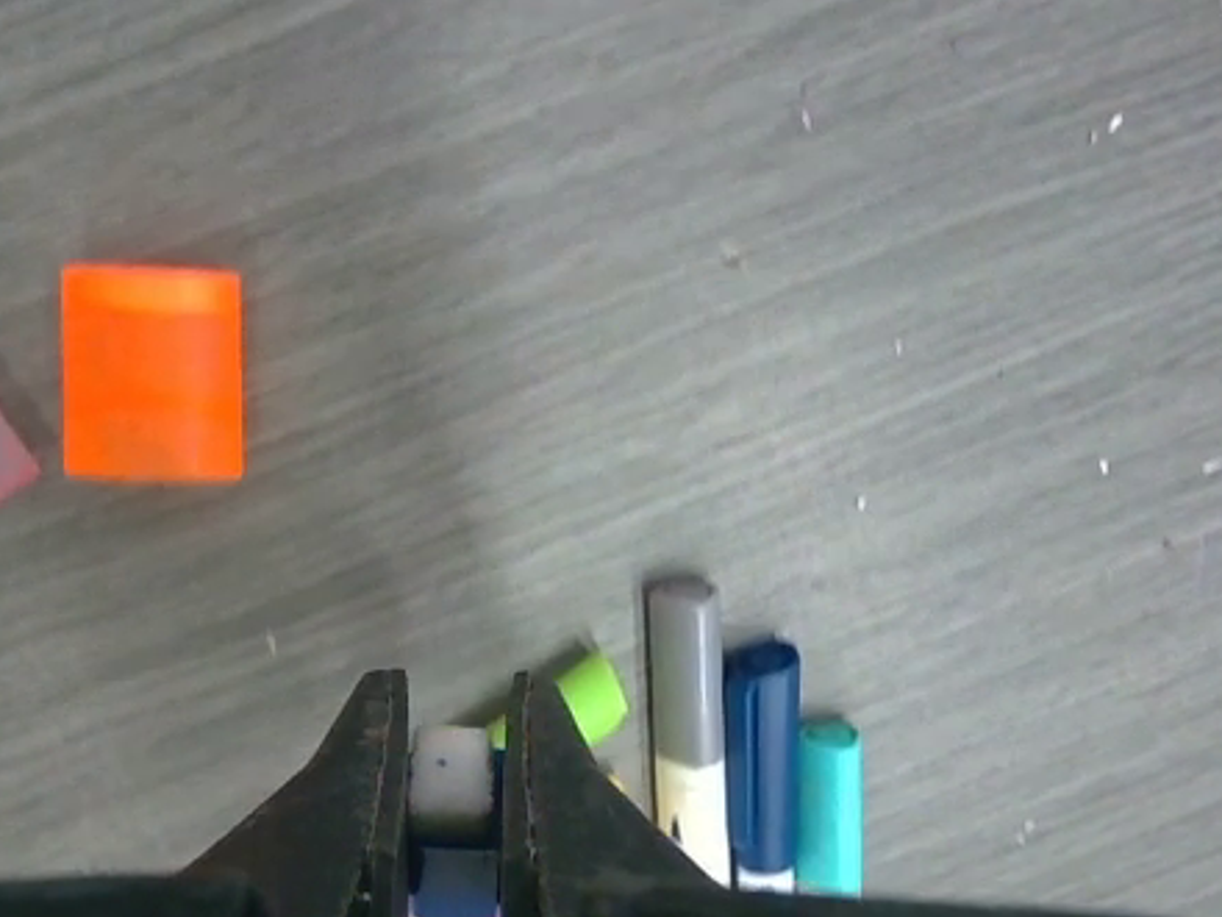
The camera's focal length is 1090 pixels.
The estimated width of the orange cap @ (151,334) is 2.5 cm.
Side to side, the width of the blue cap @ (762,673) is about 1.3 cm.
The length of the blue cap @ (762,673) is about 4.1 cm.
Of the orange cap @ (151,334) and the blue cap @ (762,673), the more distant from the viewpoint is the blue cap.
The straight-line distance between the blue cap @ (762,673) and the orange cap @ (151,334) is 11.3 cm.
